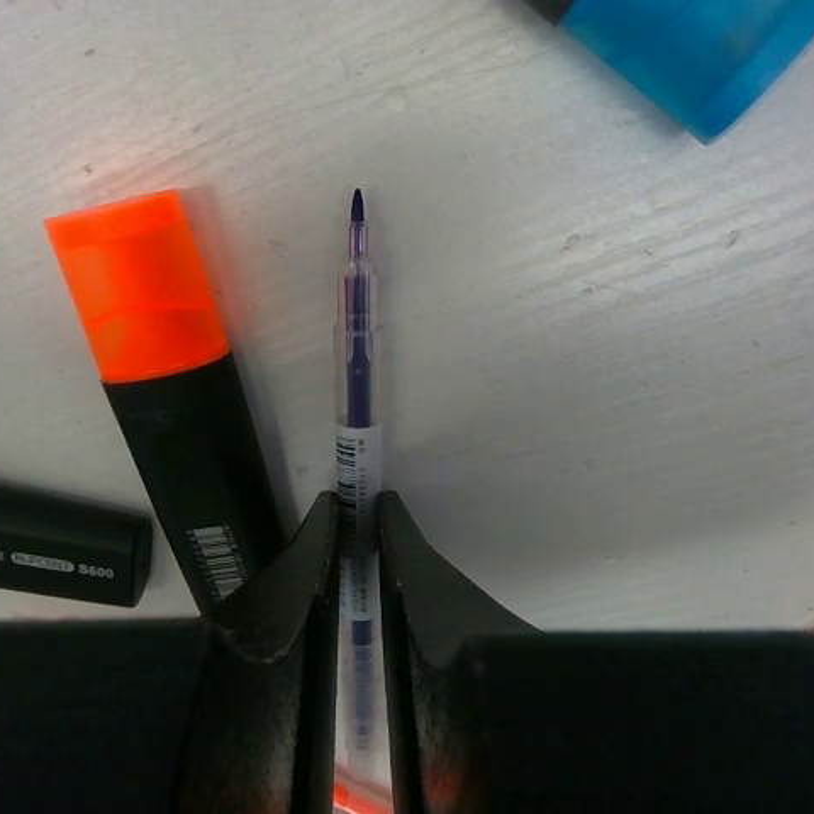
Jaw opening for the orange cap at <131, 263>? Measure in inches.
1.0in

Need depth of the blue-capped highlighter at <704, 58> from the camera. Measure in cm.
Depth: 10.0cm.

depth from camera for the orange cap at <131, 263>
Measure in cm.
Looks like 11.9cm.

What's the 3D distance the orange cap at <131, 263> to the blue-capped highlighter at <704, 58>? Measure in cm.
Close to 9.9cm.

